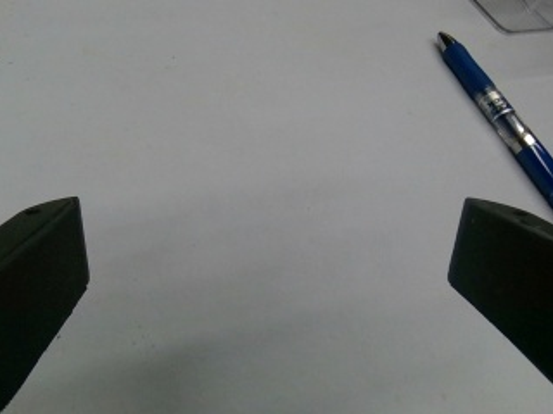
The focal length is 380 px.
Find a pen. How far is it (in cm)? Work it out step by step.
Pixel: (517, 133)
Opposite edges: (508, 146), (529, 129)
Span in pixels = sqrt((529 - 508)^2 + (146 - 129)^2) = 27 px
Actual span: about 1.3 cm
Depth = focal length * actual span / span in pixels = 380 * 1.3 / 27 = 18.3 cm
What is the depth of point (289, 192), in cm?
17.0
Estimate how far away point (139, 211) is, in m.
0.156
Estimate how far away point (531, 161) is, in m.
0.189
